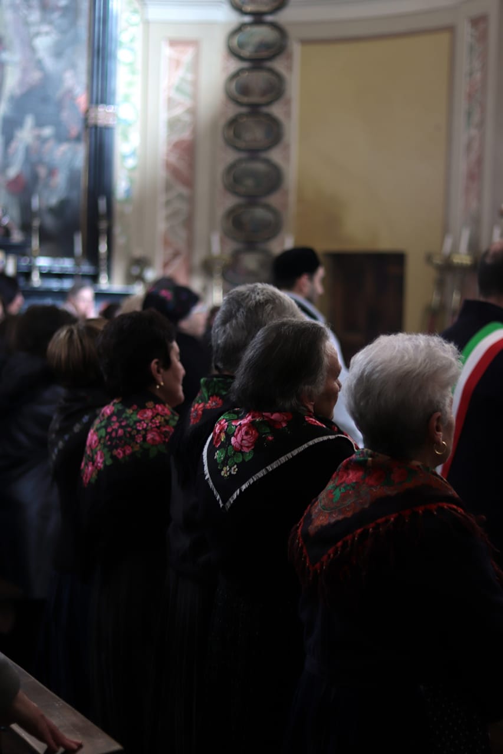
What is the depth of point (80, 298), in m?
6.91
